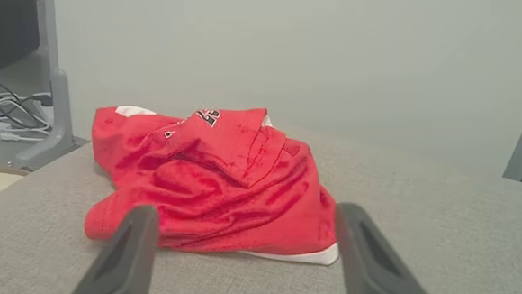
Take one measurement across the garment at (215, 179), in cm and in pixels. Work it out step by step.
Physical span ≈ 19.2 cm
Endpoints: (99, 168), (326, 190)
Apparent span = √((326 − 99)² + (190 − 168)²) = 228 px
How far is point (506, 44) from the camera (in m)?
0.689
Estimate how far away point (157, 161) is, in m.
0.353
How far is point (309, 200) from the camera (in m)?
0.318
